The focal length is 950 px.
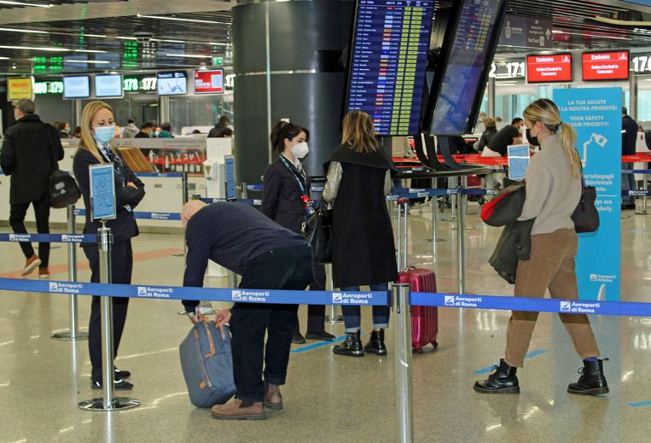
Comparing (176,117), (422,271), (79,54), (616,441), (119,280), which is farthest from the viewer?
(176,117)

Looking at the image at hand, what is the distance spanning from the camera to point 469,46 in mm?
8844

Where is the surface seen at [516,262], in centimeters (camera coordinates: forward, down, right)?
(552, 24, 111)

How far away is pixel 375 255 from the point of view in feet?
20.6

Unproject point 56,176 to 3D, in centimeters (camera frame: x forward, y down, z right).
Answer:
(655, -31, -186)

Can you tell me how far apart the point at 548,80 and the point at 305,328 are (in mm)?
17482

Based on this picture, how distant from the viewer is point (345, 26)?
8.79 metres

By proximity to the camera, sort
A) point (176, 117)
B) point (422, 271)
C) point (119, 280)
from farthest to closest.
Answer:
1. point (176, 117)
2. point (422, 271)
3. point (119, 280)

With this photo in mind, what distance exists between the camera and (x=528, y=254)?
17.7 ft

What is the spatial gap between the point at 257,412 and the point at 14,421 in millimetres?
1333

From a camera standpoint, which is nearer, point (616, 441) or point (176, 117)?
point (616, 441)

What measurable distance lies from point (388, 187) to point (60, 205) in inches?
88.1

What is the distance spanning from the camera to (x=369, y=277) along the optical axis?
20.5 feet

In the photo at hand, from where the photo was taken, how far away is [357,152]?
6156mm

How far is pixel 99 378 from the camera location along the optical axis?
581 centimetres

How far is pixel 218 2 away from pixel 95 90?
55.2 feet

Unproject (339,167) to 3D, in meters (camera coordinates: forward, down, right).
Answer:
(6.21, -0.35, 0.09)

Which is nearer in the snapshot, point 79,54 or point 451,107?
point 451,107

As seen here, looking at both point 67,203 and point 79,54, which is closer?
point 67,203

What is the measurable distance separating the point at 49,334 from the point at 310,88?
3.20 metres

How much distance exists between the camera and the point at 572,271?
555 centimetres

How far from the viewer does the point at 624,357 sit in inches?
252

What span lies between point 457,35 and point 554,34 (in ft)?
37.2
